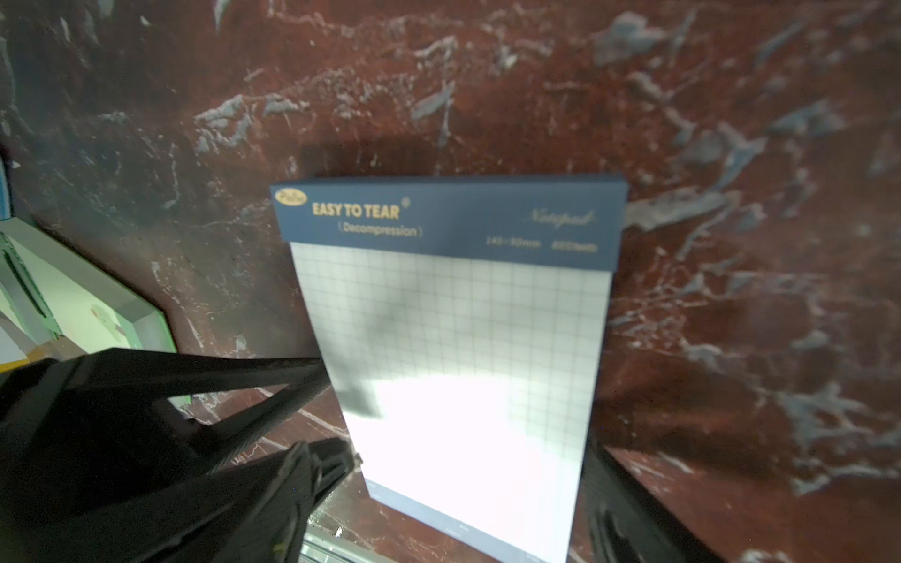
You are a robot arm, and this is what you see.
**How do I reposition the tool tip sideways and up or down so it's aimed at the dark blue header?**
About 9 mm left and 63 mm up.

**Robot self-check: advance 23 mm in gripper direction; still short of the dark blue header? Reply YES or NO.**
NO

